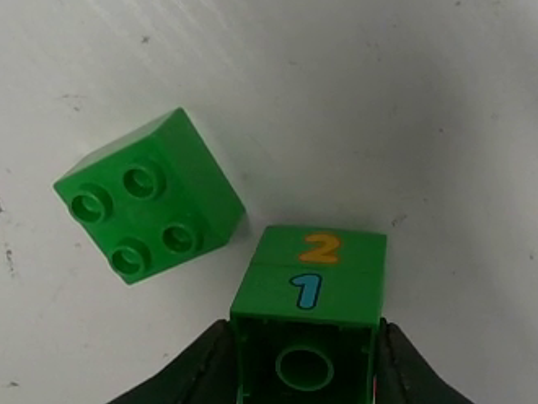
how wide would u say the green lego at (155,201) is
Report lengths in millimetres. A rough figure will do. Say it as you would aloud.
thirty-six millimetres
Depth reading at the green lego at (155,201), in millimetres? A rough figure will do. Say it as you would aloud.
one hundred fifty millimetres
